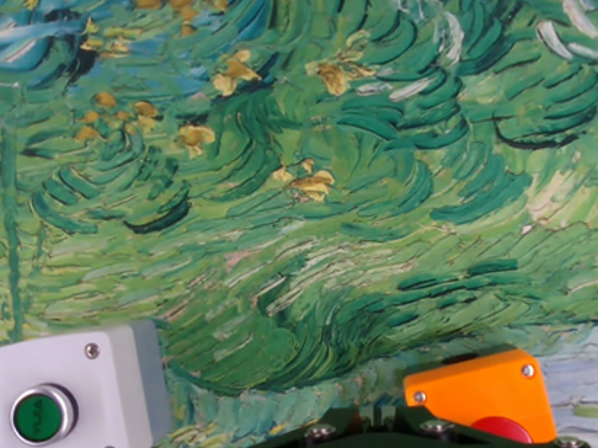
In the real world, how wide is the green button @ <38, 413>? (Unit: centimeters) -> Around 2.4 cm across.
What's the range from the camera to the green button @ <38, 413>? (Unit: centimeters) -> Close to 32.3 cm.
